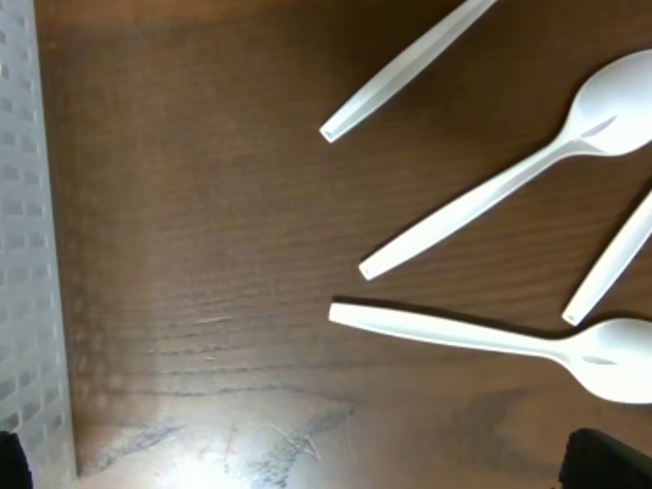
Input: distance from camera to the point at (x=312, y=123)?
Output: 25.5 centimetres.
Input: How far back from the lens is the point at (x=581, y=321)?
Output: 25.8 centimetres.
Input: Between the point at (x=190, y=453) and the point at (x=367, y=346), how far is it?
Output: 9.7 centimetres.
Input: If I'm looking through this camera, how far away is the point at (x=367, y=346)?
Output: 25.8 centimetres.
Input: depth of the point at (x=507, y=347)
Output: 25.7 centimetres.
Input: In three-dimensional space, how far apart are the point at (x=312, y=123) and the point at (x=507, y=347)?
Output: 13.2 centimetres.
